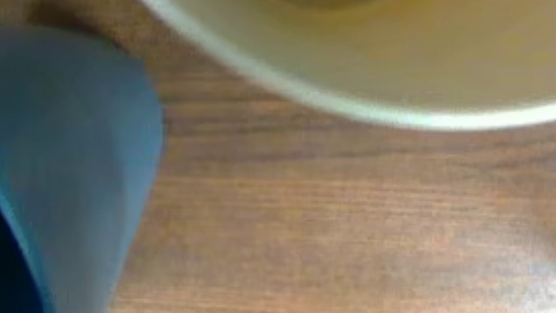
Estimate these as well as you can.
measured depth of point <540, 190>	248mm
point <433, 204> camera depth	248mm
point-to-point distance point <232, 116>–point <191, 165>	23mm
